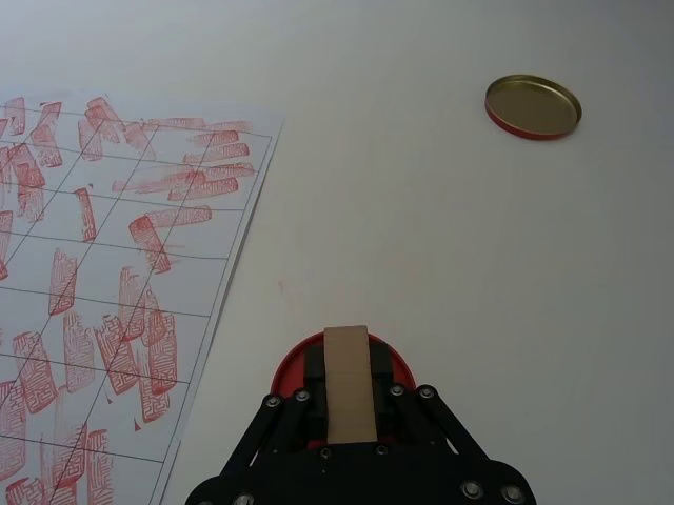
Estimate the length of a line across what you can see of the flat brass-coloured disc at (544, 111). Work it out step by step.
True size ~ 6.5 cm
Opposite edges: (485, 92), (578, 123)
Size in pixels = sqrt((578 - 485)**2 + (123 - 92)**2) = 98 px
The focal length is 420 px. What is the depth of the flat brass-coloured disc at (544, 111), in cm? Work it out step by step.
Distance from the camera = focal length * true size / size in pixels = 420 * 6.5 / 98 = 27.9 cm
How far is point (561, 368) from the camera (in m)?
0.19
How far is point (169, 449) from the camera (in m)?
0.17
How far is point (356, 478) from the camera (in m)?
0.11
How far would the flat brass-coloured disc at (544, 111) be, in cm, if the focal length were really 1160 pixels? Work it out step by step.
Distance from the camera = focal length * true size / size in pixels = 1160 * 6.5 / 98 = 76.9 cm
